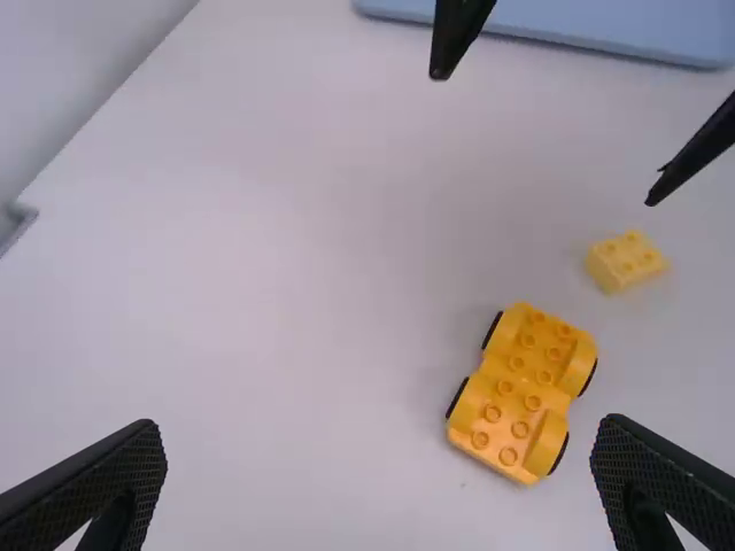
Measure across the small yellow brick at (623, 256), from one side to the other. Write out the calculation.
True size: about 3.4 cm
Edges: (615, 236), (635, 284)
Size in the image = sqrt((635 - 615)^2 + (284 - 236)^2) = 52 px
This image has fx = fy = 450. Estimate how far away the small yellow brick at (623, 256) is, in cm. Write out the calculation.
Distance from the camera = focal length * true size / size in the image = 450 * 3.4 / 52 = 29.4 cm
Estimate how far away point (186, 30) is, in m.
0.48
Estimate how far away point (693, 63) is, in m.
0.40
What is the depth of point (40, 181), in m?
0.38
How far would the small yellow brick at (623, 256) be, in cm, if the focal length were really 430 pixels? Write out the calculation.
Distance from the camera = focal length * true size / size in the image = 430 * 3.4 / 52 = 28.1 cm
